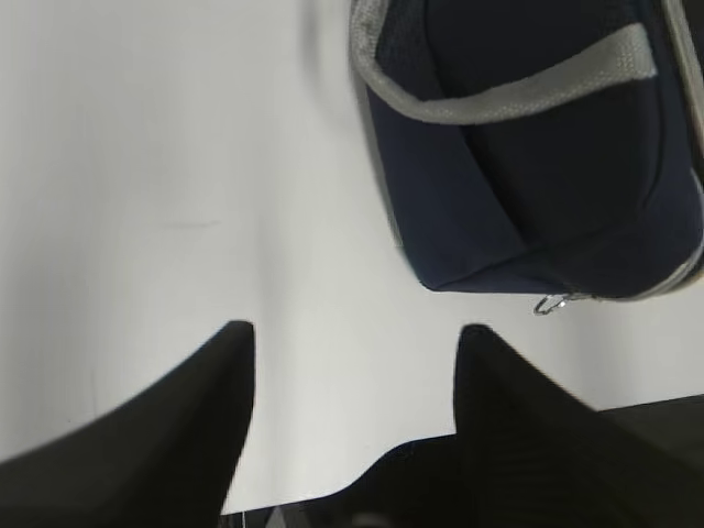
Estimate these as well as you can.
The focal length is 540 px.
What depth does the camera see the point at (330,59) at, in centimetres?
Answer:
40.3 cm
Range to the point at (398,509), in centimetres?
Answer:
36.5 cm
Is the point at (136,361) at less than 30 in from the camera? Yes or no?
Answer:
yes
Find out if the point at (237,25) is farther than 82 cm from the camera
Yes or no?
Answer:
no
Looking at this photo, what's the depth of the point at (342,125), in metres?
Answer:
0.397 m
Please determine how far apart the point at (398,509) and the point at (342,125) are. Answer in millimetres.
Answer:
270 mm
